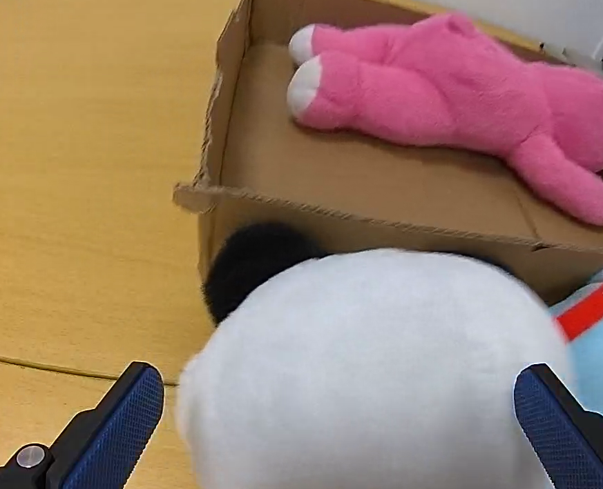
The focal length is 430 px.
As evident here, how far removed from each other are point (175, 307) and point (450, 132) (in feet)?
0.86

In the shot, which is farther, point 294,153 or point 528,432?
point 294,153

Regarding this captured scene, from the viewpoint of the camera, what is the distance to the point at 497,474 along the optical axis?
10.3 centimetres

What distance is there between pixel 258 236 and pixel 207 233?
0.03m

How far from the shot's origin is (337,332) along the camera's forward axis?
0.13 metres

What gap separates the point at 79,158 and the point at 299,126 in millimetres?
187

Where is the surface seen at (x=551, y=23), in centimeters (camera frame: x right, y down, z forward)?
(58.4, -53.3, 78.4)

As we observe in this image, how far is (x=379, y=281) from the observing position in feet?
0.46

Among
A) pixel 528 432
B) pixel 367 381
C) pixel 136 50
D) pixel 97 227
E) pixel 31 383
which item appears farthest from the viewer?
pixel 136 50

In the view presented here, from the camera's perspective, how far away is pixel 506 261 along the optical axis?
215 millimetres

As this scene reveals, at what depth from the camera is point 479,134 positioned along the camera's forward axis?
0.34 meters

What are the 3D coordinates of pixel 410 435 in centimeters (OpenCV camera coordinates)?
(3.0, 5.4, 10.8)

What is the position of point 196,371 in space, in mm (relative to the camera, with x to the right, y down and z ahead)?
(-37, 44, 142)

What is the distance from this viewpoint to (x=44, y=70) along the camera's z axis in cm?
36.8

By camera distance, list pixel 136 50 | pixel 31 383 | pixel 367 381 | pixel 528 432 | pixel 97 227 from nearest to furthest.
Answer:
1. pixel 528 432
2. pixel 367 381
3. pixel 31 383
4. pixel 97 227
5. pixel 136 50

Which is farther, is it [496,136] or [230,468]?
[496,136]

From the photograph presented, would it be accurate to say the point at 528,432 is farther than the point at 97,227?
No

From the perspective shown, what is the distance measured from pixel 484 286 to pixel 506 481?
0.07m

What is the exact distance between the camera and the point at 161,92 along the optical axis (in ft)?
1.21

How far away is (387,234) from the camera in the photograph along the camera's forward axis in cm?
19.6

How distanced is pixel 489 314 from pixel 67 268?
23.8 cm

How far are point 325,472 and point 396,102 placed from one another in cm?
29.3

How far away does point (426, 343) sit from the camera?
0.398ft
